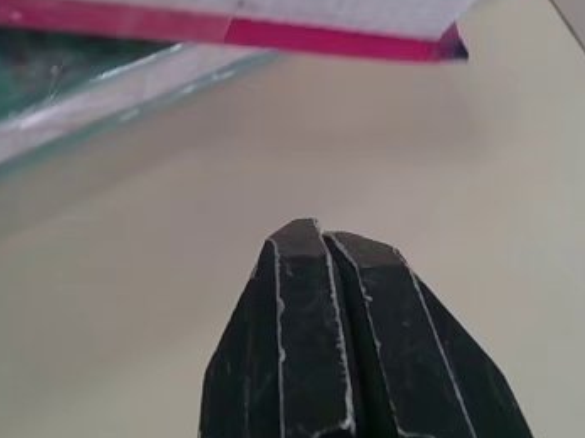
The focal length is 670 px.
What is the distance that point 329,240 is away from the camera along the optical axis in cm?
8.6

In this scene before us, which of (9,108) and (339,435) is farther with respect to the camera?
(9,108)

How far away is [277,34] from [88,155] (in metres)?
0.056

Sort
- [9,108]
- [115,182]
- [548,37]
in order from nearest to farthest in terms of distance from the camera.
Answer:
[9,108], [115,182], [548,37]

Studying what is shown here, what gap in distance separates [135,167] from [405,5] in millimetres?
77

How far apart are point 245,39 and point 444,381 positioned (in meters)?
0.103

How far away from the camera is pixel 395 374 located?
0.065 metres

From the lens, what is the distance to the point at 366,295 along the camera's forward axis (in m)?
0.074

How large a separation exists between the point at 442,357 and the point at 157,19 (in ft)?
0.325

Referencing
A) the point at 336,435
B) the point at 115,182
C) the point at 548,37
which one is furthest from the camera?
the point at 548,37

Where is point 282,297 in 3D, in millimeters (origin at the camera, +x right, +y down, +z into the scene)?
(-1, 8, 72)

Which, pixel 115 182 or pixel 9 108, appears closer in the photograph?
pixel 9 108

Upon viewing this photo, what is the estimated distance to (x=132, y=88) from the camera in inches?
6.07

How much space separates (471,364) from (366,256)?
0.70 inches

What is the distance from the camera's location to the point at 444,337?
0.233ft

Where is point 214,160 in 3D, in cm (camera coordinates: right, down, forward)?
(-2.1, -1.6, 17.8)

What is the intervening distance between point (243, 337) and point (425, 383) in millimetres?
18

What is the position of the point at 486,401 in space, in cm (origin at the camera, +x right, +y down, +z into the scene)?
(1.8, 1.7, 6.5)

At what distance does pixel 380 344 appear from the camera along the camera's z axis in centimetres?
6.8

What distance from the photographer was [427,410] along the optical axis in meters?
0.062

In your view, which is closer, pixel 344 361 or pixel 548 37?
pixel 344 361

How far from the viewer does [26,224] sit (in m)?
0.156

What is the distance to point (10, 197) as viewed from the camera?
15.5cm
